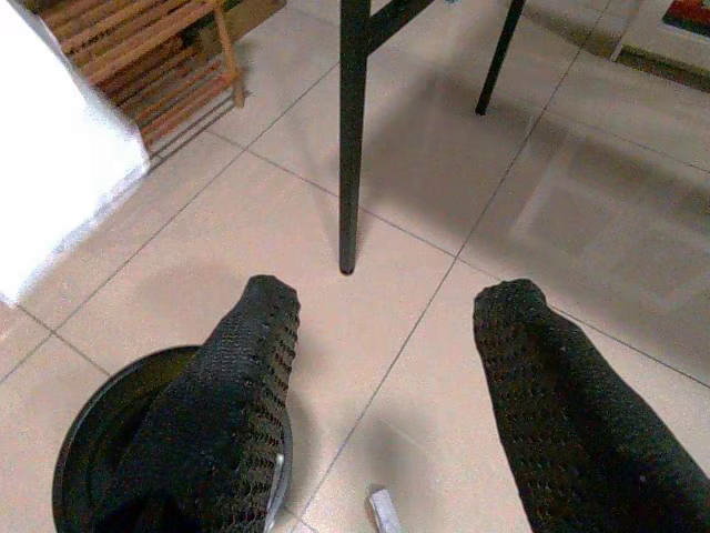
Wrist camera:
**Question:** Check whether the bin at (101, 445) lies at a greater depth than the spot at (252, 381). Return a boolean.
**Answer:** True

**Question:** Check whether the spot at (213, 227) lies at a greater depth than the spot at (37, 221). Return a boolean.
**Answer:** True

**Question:** Check whether the spot at (113, 177) lies at a greater depth than the spot at (625, 328). Return a boolean.
**Answer:** False

**Question:** Next, the distance between the spot at (252, 381) and the spot at (113, 177). Answer in m. Just the number.
**Answer:** 0.126

**Question:** Let me know the depth of the spot at (215, 154). Answer in m. Just the number.
**Answer:** 0.978

